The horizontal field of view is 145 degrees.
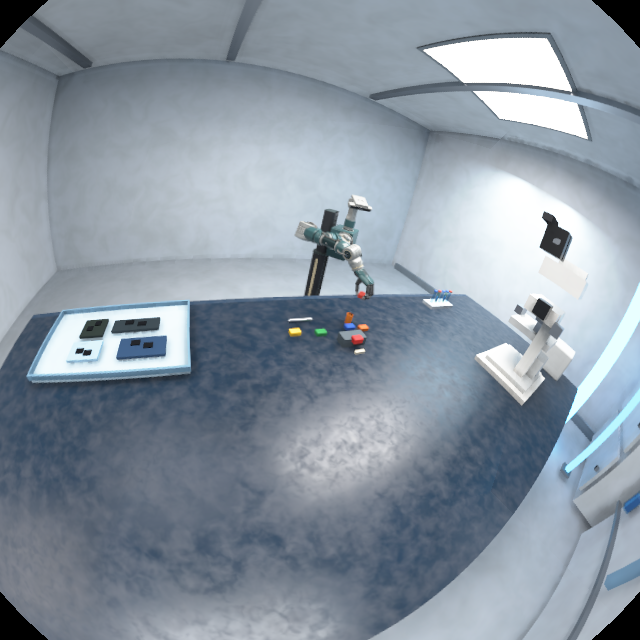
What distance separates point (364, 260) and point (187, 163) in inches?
143.08

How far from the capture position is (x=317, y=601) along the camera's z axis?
302 millimetres

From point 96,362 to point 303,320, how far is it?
0.933 m

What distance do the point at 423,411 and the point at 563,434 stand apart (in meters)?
2.782

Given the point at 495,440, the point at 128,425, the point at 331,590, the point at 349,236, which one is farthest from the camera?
the point at 349,236

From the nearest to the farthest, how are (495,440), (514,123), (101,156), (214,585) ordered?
(214,585) → (495,440) → (514,123) → (101,156)

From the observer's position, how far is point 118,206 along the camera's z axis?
2496 mm

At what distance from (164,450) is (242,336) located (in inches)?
22.86

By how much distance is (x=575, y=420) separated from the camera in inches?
74.66

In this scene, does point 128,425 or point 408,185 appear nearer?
point 128,425

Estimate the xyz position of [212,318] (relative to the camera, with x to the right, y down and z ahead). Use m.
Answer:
(-0.493, -0.007, 1.089)

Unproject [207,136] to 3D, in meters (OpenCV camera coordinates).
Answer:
(-1.518, -2.477, 2.548)

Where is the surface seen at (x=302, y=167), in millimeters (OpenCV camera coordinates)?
(-267, -2326, 3373)

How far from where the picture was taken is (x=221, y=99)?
2291 mm

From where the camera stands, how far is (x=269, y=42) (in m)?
1.512

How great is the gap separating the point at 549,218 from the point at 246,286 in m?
3.050

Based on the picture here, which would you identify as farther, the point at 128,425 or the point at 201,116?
the point at 201,116

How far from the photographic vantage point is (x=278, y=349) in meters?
1.014

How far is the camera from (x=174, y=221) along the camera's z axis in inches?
119.61

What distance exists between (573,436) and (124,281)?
5987mm

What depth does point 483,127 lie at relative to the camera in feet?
8.004

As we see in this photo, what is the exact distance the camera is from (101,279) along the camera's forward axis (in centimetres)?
248.0
